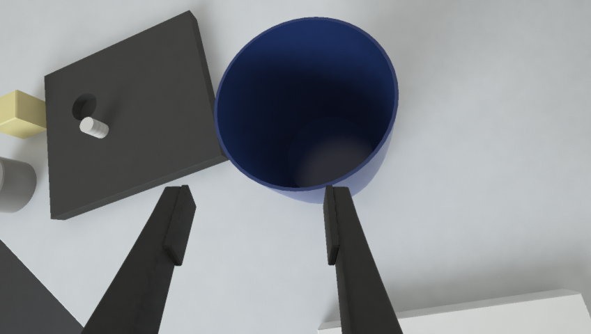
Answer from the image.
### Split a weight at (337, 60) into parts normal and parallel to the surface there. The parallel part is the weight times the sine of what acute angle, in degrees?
About 88°.

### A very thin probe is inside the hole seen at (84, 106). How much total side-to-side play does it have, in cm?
About 3 cm.

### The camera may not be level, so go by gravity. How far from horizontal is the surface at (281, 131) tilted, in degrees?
About 81°.

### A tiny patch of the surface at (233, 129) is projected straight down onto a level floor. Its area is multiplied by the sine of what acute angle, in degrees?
About 1°.

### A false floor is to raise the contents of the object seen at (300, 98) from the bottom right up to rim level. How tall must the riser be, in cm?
About 10 cm.

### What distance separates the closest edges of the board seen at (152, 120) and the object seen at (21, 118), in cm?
About 1 cm.

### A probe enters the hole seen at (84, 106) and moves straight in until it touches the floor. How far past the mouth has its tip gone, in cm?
About 1 cm.

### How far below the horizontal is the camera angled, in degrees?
About 71°.

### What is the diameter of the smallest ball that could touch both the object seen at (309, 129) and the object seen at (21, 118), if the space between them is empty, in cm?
About 24 cm.

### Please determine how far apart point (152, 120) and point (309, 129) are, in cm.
About 13 cm.

